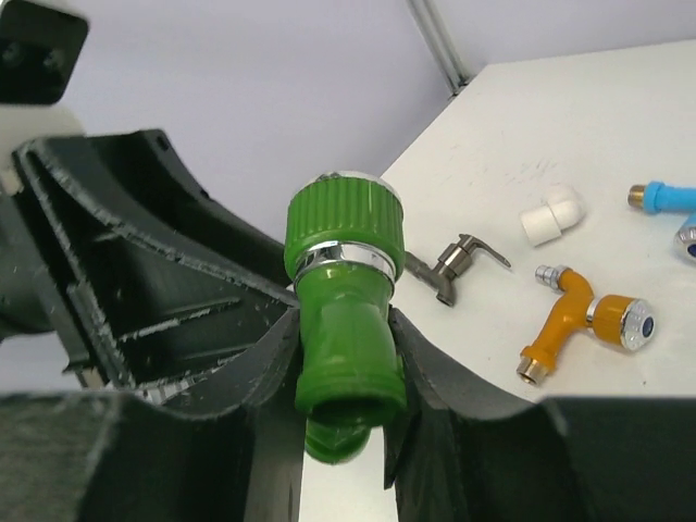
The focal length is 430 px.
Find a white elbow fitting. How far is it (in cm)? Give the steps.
Pixel: (561, 211)
Edge pixels: (526, 233), (577, 195)
Span in pixels = √((577 - 526)² + (233 - 195)²) = 64 px
Actual span ≈ 6.1 cm
Distance from the camera = focal length × actual span / span in pixels = 430 × 6.1 / 64 = 41.0 cm
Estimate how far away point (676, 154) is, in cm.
40.5
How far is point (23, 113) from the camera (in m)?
0.163
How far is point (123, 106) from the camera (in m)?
0.557
